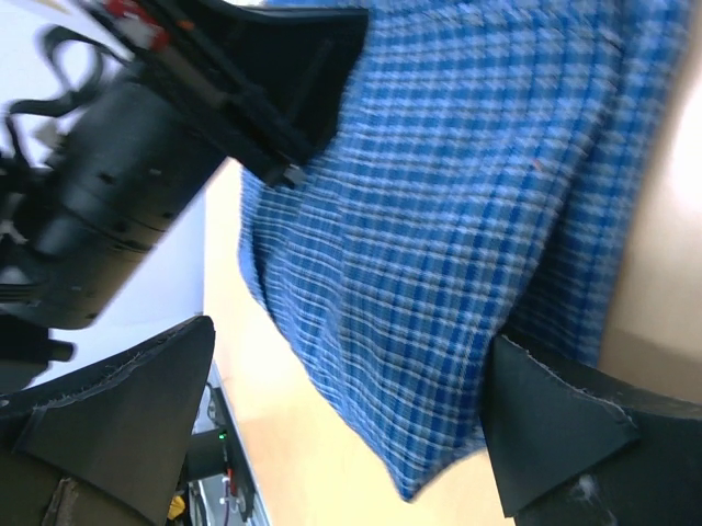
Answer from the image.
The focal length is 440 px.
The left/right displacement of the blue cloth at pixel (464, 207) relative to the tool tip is 38 mm right.
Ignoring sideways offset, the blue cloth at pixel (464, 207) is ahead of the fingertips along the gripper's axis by 14 mm.
